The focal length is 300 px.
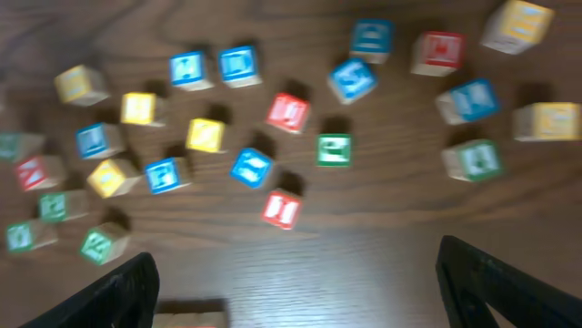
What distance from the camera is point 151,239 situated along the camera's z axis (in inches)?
13.02

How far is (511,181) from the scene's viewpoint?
0.916ft

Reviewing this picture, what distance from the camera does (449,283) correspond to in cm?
9.0

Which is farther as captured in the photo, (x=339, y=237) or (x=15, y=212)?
(x=15, y=212)

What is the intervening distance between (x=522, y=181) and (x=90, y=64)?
47.4 cm

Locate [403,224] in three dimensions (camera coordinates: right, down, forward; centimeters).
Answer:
(11.5, 6.2, 29.4)

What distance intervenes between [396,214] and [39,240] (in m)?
0.387

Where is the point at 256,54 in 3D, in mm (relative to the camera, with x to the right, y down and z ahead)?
(-33, -114, 311)

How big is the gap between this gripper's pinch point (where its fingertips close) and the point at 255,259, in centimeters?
23.3

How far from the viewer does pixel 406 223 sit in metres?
0.293

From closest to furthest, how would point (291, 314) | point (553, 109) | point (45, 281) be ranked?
point (553, 109) → point (291, 314) → point (45, 281)

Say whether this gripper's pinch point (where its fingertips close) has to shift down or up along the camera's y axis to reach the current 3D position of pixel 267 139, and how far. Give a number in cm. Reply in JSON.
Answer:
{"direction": "up", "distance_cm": 5.9}

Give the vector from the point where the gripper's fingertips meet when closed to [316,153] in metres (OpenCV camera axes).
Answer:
(0.029, -0.044, 0.210)

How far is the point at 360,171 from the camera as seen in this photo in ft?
0.979

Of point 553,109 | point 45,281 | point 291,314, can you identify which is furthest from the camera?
point 45,281

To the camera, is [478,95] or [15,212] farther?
[15,212]

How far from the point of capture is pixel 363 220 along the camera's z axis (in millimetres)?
299

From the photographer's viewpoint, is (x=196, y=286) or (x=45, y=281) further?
(x=45, y=281)

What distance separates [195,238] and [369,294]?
0.636 ft

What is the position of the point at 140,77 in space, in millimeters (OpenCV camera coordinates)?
(-166, -95, 329)

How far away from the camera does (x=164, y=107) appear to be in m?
0.320

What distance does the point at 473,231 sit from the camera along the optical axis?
285 millimetres

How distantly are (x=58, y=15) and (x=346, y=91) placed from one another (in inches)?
13.65

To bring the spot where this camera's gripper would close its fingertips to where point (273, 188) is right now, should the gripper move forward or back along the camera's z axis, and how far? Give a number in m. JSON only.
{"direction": "forward", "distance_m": 0.216}

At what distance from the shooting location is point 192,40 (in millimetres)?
321

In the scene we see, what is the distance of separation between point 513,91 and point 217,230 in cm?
32.6

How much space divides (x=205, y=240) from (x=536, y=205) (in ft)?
1.086
